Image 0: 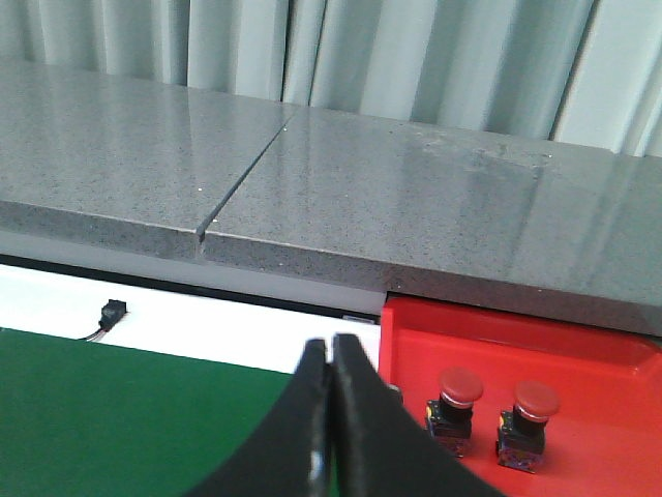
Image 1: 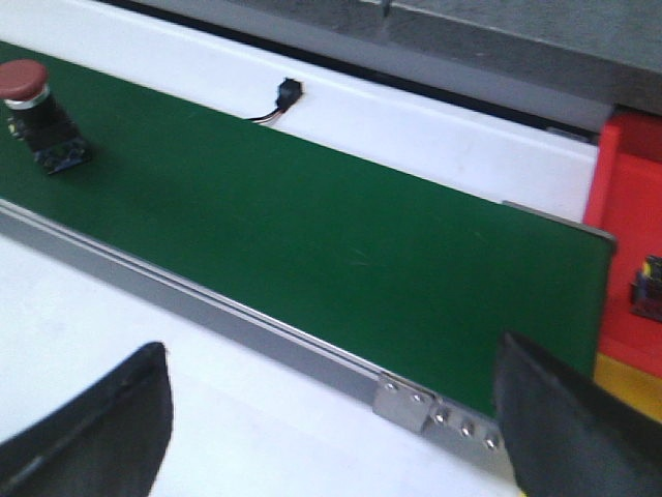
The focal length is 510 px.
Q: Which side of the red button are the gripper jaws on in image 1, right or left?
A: Right
